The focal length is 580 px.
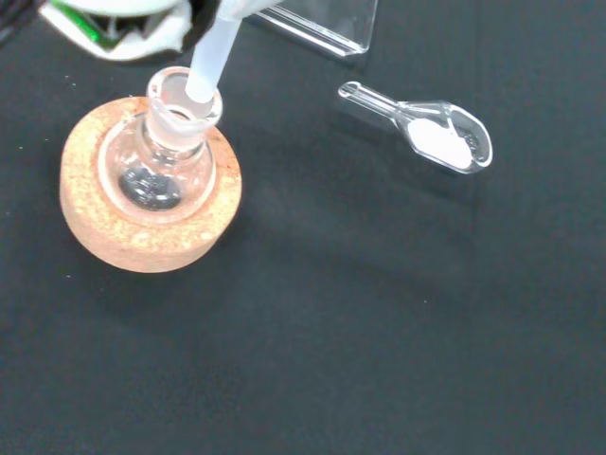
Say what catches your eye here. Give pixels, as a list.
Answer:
- cork ring stand (105,237)
- small clear round-bottom flask (155,161)

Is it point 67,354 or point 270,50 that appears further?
point 270,50

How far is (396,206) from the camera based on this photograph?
1.141ft

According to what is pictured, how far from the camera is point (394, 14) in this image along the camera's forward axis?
407 mm

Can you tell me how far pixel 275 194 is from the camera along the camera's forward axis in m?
0.317

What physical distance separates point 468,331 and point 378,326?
2.33 inches

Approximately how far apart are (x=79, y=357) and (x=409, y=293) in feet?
0.578

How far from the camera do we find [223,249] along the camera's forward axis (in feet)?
0.964

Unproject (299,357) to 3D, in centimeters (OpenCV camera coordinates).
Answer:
(-0.3, 6.5, 28.9)

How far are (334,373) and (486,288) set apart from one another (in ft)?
0.386

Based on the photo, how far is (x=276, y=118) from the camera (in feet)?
1.101

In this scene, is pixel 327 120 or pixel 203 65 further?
pixel 327 120

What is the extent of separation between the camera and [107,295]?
264mm

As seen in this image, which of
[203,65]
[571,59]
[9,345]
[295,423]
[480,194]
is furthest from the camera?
[571,59]

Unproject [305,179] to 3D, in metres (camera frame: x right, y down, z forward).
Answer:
(0.000, -0.028, 0.329)

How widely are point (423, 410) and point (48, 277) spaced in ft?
0.645

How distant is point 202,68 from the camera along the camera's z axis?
18.6cm

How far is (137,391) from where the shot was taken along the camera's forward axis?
0.255 meters
